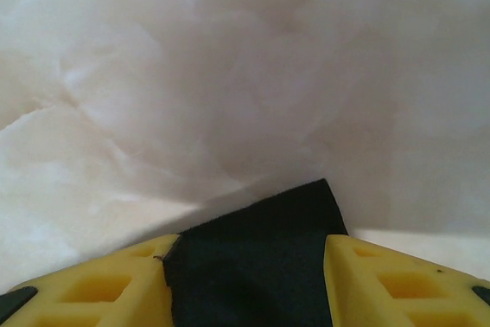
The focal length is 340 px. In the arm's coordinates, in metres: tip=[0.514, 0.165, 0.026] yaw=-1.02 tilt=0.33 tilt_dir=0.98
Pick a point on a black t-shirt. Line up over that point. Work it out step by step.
Black t-shirt: pixel (261, 258)
Where the gripper would land: (259, 235)
Error right in the image ~ 0.001 m
Error up in the image ~ -0.008 m
Image right, in the arm's axes = (cos(yaw), sin(yaw)) = (cos(-1.02), sin(-1.02)) = (0.523, -0.852)
Image up, in the arm's axes = (-sin(yaw), cos(yaw)) = (0.852, 0.523)
Move = error right * image right + error up * image up = 0.001 * (0.523, -0.852) + (-0.008) * (0.852, 0.523) = (-0.006, -0.005) m
Target = tip + move = (0.514, 0.165) + (-0.006, -0.005) = (0.508, 0.160) m
Length of the move = sqrt((-0.006)**2 + (-0.005)**2) = 0.008 m
Lined up before the move (within 0.02 m)? 0.008 < 0.02, so yes
